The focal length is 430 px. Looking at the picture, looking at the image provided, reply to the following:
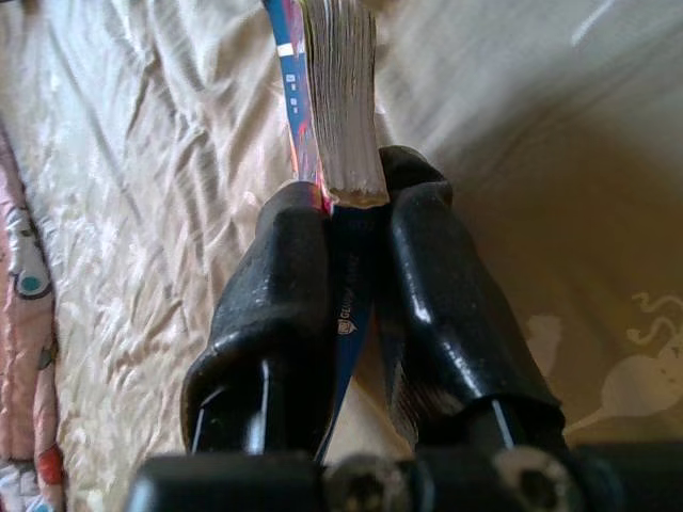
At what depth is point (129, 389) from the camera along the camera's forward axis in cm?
49.9

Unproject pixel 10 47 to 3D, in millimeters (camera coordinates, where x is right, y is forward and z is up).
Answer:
(-638, 827, 397)

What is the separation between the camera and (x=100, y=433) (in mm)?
583

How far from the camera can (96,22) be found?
19.66 inches

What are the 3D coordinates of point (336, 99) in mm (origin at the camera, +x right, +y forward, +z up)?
(-1, 80, 29)

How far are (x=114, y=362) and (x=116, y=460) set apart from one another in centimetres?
13.0

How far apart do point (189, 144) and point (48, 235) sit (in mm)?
532

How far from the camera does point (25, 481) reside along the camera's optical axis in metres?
0.746

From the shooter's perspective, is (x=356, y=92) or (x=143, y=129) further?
(x=143, y=129)

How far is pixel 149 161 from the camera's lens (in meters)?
0.424

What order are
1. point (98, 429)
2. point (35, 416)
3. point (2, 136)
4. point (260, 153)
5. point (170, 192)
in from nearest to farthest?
point (260, 153) < point (170, 192) < point (98, 429) < point (35, 416) < point (2, 136)

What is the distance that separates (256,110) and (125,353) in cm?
35.7

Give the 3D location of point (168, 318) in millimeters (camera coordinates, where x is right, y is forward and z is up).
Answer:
(-167, 415, -65)

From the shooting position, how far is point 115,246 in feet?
1.658

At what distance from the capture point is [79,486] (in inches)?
26.04

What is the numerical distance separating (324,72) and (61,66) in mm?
703

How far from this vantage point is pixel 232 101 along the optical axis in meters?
0.315

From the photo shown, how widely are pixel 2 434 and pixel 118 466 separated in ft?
1.268

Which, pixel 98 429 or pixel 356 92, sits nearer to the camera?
pixel 356 92

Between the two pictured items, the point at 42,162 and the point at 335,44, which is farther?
the point at 42,162

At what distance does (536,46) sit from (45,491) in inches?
36.63

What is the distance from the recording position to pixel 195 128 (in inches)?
13.99

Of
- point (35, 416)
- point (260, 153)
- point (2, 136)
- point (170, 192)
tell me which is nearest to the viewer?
point (260, 153)
